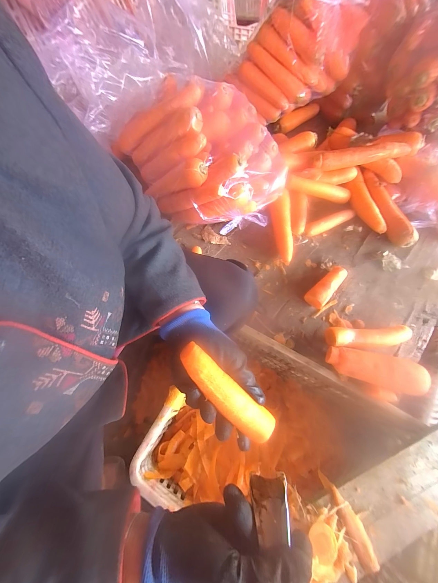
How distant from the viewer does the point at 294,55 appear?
0.568m

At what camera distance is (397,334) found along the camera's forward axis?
44.8 centimetres

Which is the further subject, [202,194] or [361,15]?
[361,15]

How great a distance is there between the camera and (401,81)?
1.879ft

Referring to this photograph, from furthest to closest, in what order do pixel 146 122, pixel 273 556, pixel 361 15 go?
pixel 361 15 > pixel 146 122 > pixel 273 556

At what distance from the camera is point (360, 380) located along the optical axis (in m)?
0.433

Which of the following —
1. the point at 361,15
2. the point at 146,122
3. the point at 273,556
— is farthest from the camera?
the point at 361,15

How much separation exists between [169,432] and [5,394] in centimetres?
41.2

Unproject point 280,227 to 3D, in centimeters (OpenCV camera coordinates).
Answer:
(15.0, -15.8, 53.7)

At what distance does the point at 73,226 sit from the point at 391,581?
2.422 feet

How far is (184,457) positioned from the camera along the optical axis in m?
0.460

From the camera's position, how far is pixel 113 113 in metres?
0.510

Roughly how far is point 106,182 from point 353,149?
1.996 ft

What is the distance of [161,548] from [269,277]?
46.9 cm

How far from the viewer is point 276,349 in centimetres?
48.4

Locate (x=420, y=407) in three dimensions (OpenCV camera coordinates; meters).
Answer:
(0.506, 0.292, 0.551)

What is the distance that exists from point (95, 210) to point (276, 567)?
34.0 cm

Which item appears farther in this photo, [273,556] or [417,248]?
[417,248]

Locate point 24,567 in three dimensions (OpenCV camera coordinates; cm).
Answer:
(-16.8, 23.8, 18.9)

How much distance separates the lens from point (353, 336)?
0.445m

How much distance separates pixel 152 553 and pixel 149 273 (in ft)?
0.906

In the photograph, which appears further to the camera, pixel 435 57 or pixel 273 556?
pixel 435 57

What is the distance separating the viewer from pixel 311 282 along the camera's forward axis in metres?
0.531
